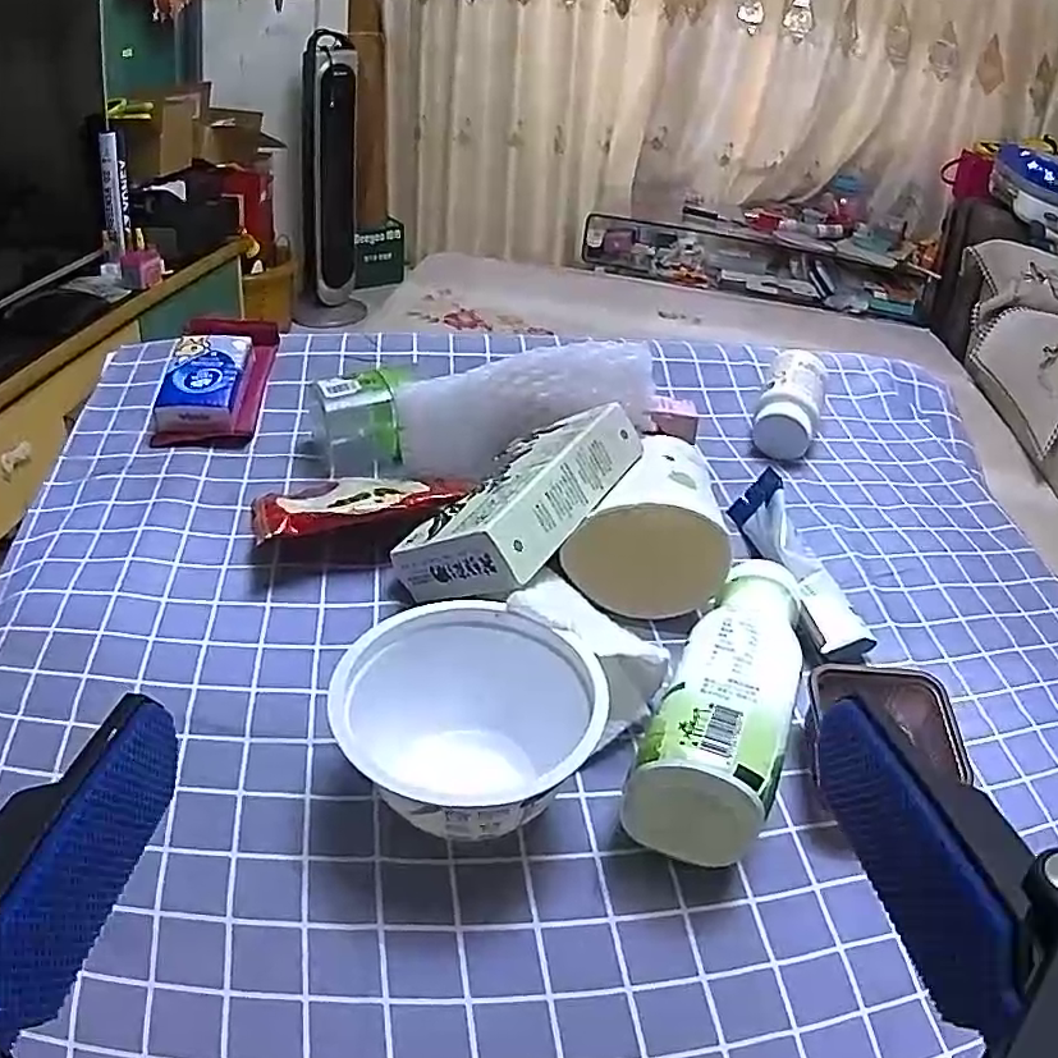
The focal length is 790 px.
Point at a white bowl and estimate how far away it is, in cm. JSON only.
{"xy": [470, 715], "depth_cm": 29.3}
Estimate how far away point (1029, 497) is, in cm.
146.2
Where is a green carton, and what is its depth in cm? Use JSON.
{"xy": [520, 511], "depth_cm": 32.6}
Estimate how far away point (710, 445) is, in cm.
50.7
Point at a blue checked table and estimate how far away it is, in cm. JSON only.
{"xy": [365, 1056], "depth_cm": 19.1}
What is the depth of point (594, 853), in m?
0.258
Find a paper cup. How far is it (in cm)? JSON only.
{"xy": [647, 532], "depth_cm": 34.6}
